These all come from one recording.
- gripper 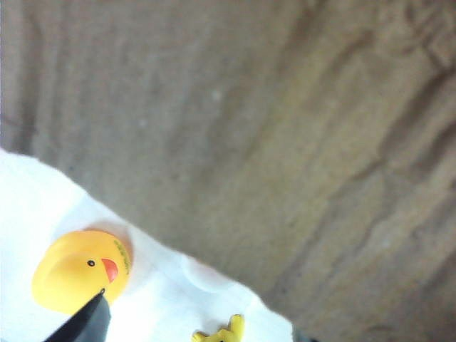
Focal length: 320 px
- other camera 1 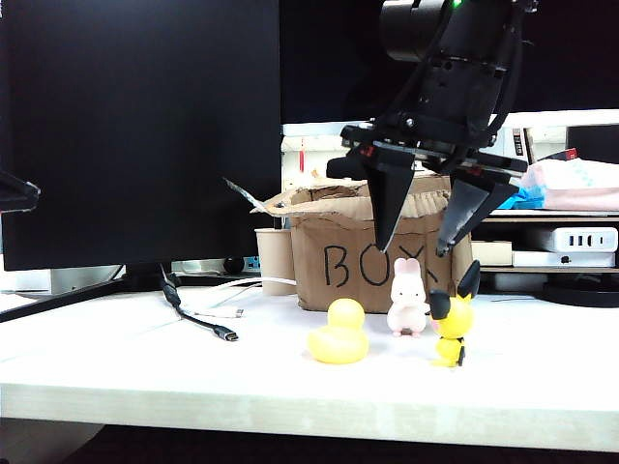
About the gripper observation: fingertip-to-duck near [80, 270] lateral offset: 2.4 inches to the left.
